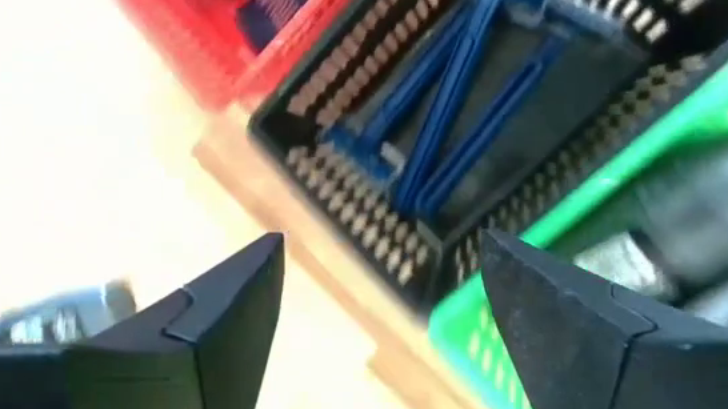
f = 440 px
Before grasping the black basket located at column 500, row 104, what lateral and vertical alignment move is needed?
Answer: 5.6cm to the right; 2.0cm up
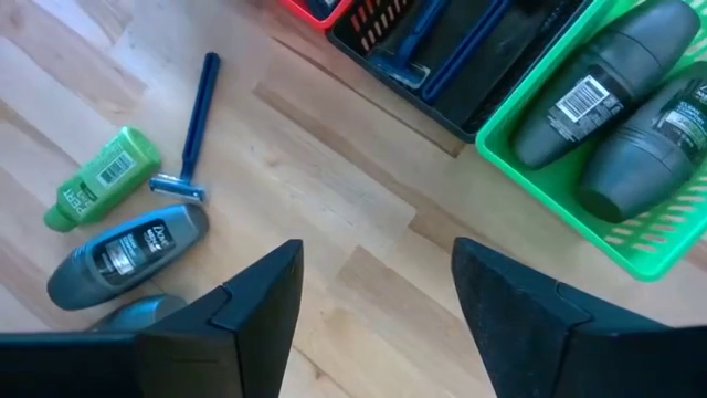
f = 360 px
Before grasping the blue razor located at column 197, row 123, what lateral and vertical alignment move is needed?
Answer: 13.1cm to the left; 1.2cm up
